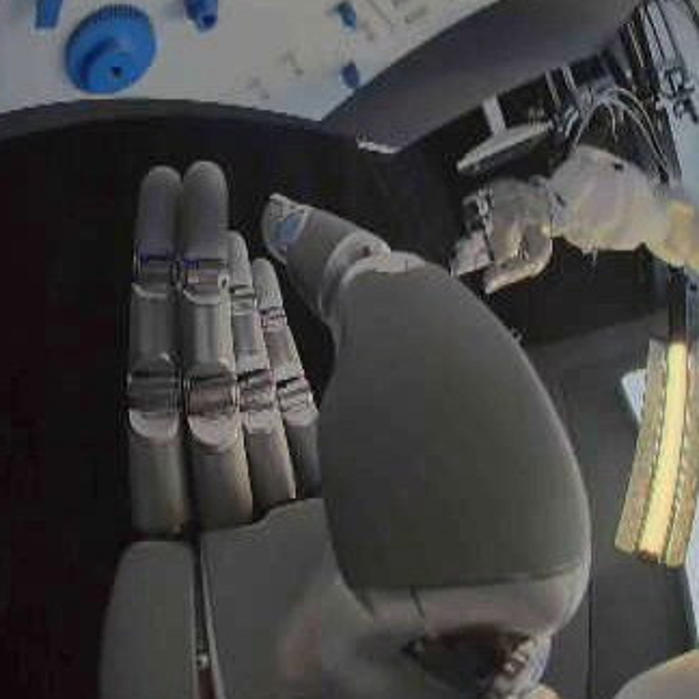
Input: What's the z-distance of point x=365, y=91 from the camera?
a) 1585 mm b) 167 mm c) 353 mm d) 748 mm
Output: c)
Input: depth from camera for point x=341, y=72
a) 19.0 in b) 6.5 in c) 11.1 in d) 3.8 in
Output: c)
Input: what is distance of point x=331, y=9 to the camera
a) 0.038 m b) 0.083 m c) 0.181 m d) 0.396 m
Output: c)
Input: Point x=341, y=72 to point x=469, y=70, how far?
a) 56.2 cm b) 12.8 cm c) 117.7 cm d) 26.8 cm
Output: d)
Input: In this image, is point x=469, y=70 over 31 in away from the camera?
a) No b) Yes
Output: a)
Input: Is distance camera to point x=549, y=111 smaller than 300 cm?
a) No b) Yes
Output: b)
